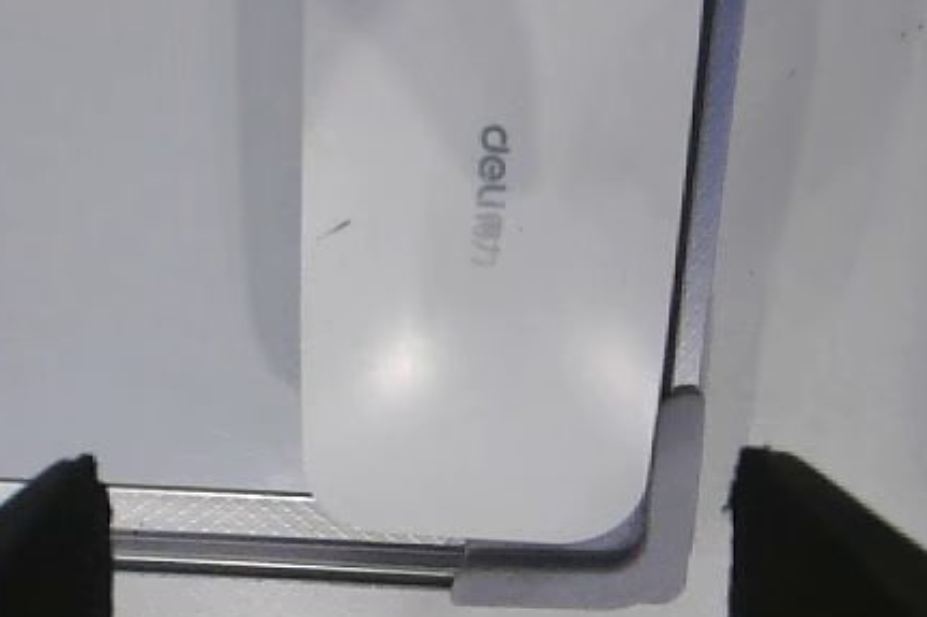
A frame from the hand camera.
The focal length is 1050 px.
How far apart sideways are the gripper tips and the eraser @ x=485, y=188, and in what direction, in mm?
Answer: right 14
Estimate how far from the lens the eraser @ x=485, y=188 is. [mm]
Answer: 189
In the image, to point at the eraser @ x=485, y=188, up or down for the end effector?
Answer: up
